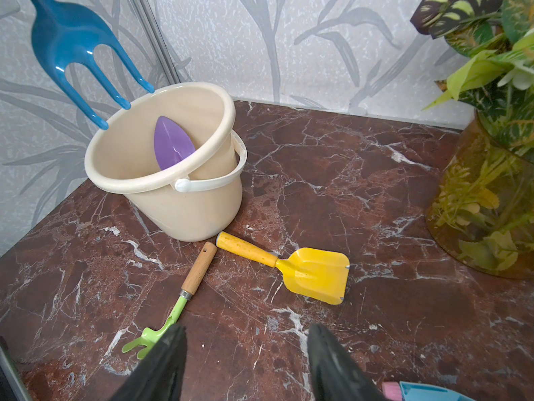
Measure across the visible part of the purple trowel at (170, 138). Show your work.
Actual span: about 6.1 cm
Opposite edges: (154, 147), (184, 131)
Apparent span = sqrt((184 - 154)^2 + (147 - 131)^2) = 34 px
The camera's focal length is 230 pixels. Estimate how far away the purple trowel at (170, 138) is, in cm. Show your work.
Distance from the camera = focal length * actual span / apparent span = 230 * 6.1 / 34 = 41.3 cm
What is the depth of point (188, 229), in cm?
36.1
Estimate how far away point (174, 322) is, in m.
0.33
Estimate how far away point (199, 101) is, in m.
0.38
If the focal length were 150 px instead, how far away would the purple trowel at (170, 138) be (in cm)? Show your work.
Distance from the camera = focal length * actual span / apparent span = 150 * 6.1 / 34 = 26.9 cm
